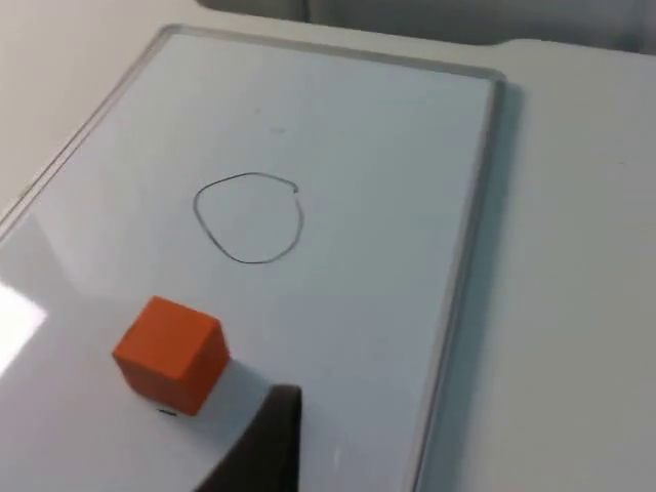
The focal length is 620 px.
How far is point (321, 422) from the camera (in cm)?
41.6
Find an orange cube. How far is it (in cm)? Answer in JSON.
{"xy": [171, 354], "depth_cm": 38.6}
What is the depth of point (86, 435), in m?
0.415
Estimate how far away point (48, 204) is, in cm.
55.5
